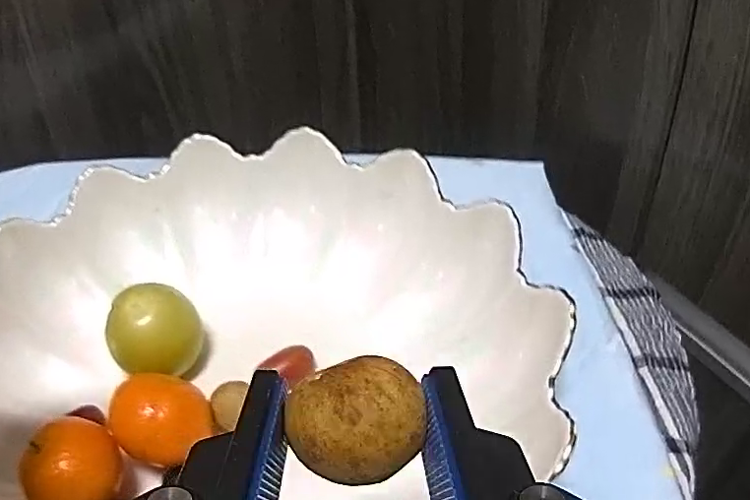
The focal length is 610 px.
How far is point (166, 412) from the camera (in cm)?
22.5
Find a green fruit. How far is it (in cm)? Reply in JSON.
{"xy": [154, 324], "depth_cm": 26.2}
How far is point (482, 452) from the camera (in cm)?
8.8
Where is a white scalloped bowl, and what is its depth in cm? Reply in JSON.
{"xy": [290, 244], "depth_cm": 33.2}
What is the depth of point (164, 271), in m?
0.331
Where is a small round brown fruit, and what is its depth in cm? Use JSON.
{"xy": [355, 421], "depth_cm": 10.1}
